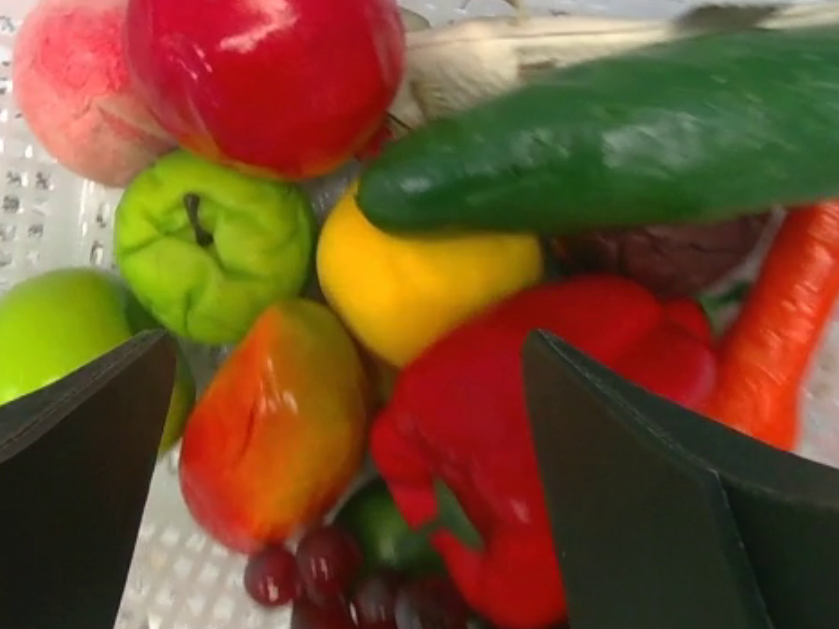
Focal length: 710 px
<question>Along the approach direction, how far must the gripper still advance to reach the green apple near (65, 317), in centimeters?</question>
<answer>Close to 4.6 centimeters.</answer>
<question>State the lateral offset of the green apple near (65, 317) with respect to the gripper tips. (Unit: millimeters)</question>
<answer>It's 88 millimeters left.</answer>
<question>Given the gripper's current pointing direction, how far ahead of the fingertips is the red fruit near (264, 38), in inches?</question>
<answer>The red fruit near (264, 38): 2.6 inches.</answer>
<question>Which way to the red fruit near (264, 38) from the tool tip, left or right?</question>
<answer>Left, I think.</answer>
